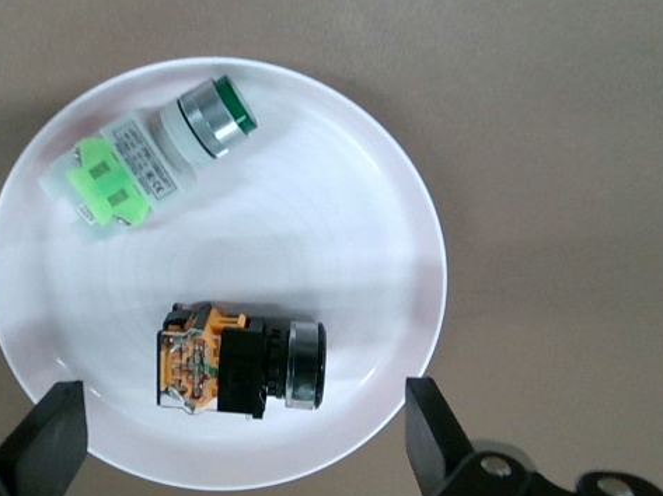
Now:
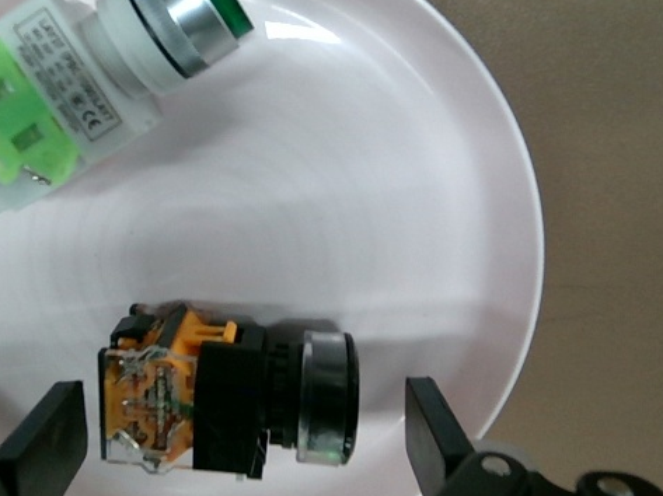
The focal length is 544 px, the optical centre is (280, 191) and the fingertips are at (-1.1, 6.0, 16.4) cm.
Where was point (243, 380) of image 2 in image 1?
[250, 352]
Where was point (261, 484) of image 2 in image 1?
[262, 422]
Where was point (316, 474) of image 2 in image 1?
[298, 415]
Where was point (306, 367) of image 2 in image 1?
[291, 345]
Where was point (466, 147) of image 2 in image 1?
[396, 198]
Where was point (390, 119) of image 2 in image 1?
[347, 179]
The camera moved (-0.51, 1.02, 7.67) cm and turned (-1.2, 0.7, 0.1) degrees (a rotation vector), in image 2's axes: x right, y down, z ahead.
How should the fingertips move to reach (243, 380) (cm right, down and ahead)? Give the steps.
Match in image 1: (250, 352)
Lens distortion: small
Without the rotation = (250, 352) rotated by (1.2, -0.7, -0.1) degrees = (244, 340)
Shift in y = 340 - 380 = -40 px
Pixels from centre = 340 - 191 = 149 px
Depth = (focal length * move down - pixels from centre * move ahead) / shift = (544 * 1.02 - 149 * 7.67) / (-40) = (554.88 - 1142.83) / (-40) = -587.95 / (-40) = 14.7 cm
Right of the camera = (x - centre x) * depth / focal length = (243 - 280) * 14.7 / 544 = -1.0 cm
Down from the camera = (y - centre y) * depth / focal length = (380 - 191) * 14.7 / 544 = 5.1 cm
From the fingertips = (right, down, depth) - fingertips = (-1.0, 5.1, 14.7) - (-1.1, 6.0, 16.4) = (0.1, -0.9, -1.7) cm
Is that point where the fingertips would close? maybe
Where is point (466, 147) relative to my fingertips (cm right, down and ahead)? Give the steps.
Match in image 1: (396, 198)
Lens distortion: small
Without the rotation = (396, 198) rotated by (1.2, -0.7, -0.1) degrees = (389, 186)
Shift in x = 389 - 466 = -77 px
Pixels from centre = 389 - 280 = 109 px
Depth = (focal length * move right - pixels from centre * move ahead) / shift = (544 * (-0.51) - 109 * 7.67) / (-77) = (-277.44 - 836.03) / (-77) = -1113.47 / (-77) = 14.5 cm
Right of the camera = (x - centre x) * depth / focal length = (466 - 280) * 14.5 / 544 = 5.0 cm
Down from the camera = (y - centre y) * depth / focal length = (147 - 191) * 14.5 / 544 = -1.2 cm
From the fingertips = (right, down, depth) - fingertips = (5.0, -1.2, 14.5) - (-1.1, 6.0, 16.4) = (6.1, -7.2, -1.9) cm
Is that point where the fingertips would close? no
